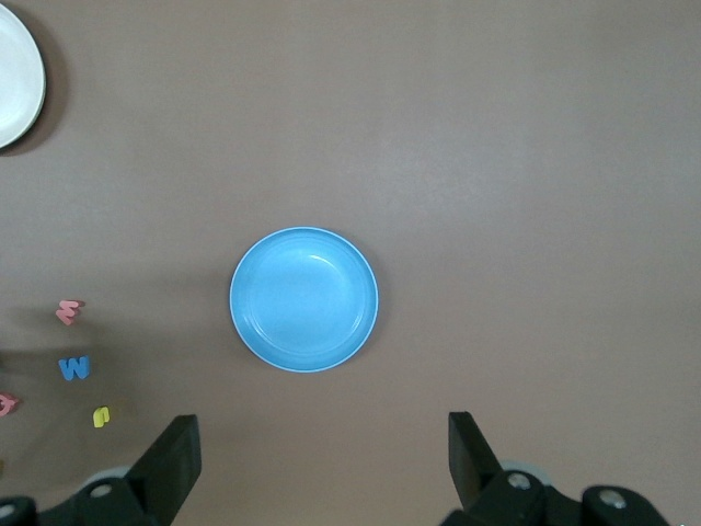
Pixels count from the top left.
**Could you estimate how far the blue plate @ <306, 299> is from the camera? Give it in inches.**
23.0 in

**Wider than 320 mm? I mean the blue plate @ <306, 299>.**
No

